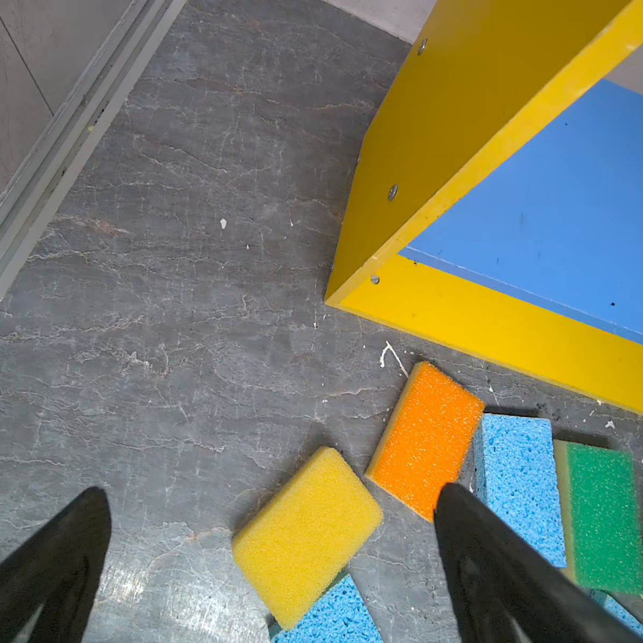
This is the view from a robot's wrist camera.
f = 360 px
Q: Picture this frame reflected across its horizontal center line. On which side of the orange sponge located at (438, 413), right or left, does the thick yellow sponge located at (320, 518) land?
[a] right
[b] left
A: b
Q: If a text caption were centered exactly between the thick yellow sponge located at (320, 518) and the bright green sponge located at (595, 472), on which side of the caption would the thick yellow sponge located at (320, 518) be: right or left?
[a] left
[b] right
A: a
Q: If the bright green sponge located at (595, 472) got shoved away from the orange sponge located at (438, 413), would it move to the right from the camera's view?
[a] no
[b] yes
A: b
